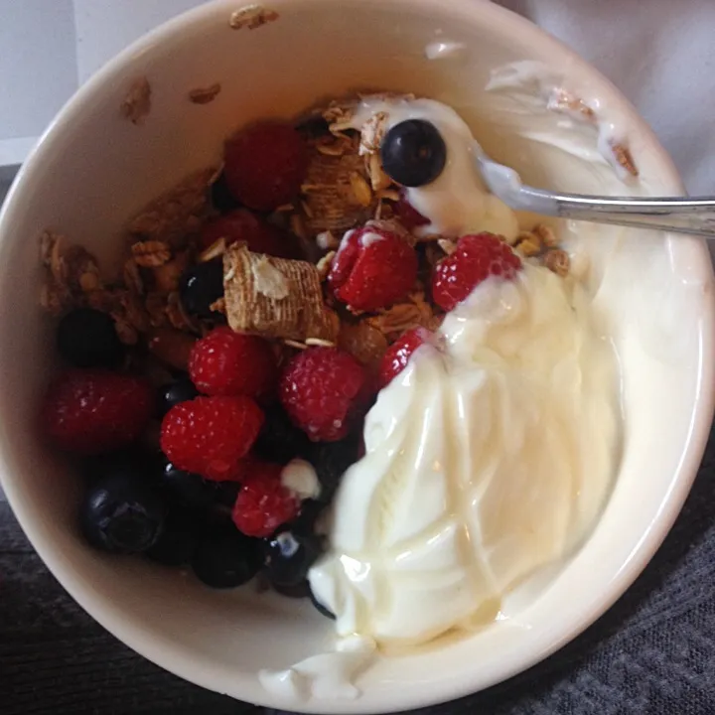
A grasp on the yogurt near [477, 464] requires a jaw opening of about 5 centimetres.
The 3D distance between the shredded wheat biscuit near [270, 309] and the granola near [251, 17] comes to 6 centimetres.
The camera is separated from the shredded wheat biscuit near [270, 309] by 27 centimetres.
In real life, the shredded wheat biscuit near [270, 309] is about 3 centimetres long.
